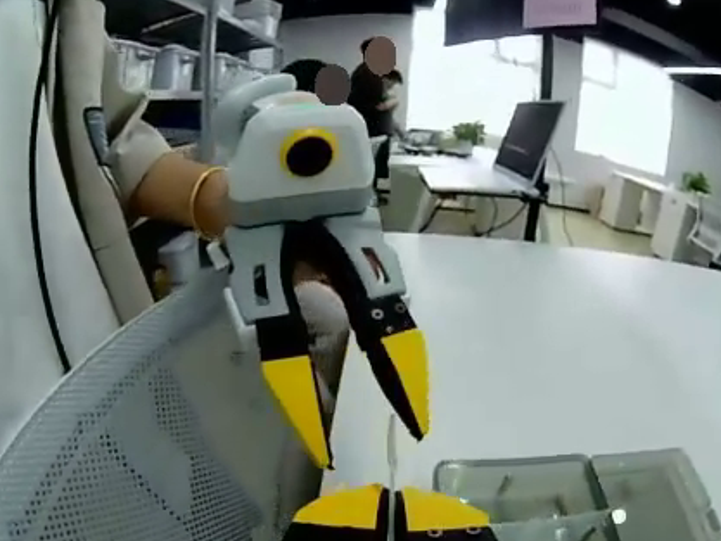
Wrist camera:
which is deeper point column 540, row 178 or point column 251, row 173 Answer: point column 540, row 178
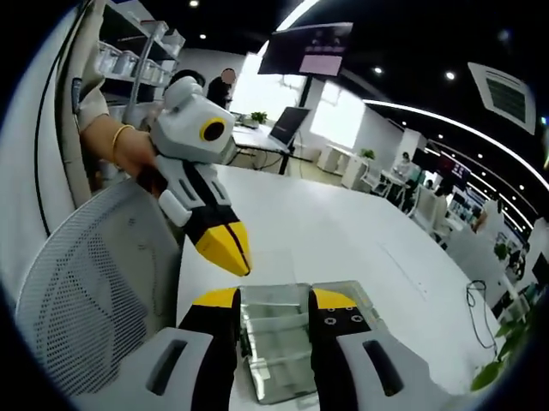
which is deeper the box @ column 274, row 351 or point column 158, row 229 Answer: point column 158, row 229
